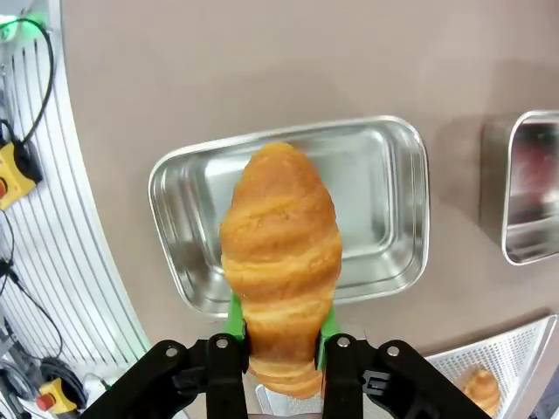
the croissant - width: 0.044 metres.
distance from camera to the open container: 0.242 metres.
straight-line distance the open container located at column 383, row 175 to the croissant located at column 280, row 254: 0.165 metres.
